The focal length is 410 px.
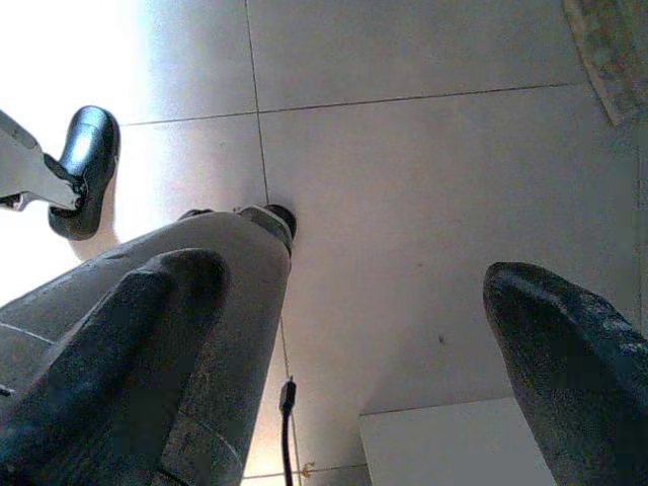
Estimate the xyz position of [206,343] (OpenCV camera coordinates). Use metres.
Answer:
(-0.028, 0.025, 0.096)

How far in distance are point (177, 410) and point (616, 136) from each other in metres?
0.727

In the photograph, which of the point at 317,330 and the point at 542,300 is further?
the point at 317,330

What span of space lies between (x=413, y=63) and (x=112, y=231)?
0.493 m

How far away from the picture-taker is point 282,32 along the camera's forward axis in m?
0.566

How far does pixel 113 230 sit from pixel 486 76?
0.581 meters

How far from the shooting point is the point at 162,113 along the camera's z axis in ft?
1.884

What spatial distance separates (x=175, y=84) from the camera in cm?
57.0

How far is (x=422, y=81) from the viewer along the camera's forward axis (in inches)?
22.91

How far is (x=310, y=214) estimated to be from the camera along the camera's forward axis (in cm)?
60.1

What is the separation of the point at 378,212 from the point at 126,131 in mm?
376

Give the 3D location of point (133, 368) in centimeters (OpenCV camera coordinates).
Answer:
(-2.9, 2.0, 6.2)

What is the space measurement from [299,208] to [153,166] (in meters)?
0.215

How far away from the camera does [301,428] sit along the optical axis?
655mm

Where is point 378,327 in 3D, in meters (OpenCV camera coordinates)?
(0.083, 0.138, 0.632)

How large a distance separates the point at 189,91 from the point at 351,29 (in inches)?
9.51

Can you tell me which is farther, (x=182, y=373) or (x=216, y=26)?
(x=216, y=26)

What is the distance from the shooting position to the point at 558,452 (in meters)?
0.074

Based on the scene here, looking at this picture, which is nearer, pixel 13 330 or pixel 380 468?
pixel 13 330

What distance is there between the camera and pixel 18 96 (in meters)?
0.563

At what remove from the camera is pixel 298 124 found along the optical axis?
58.2cm
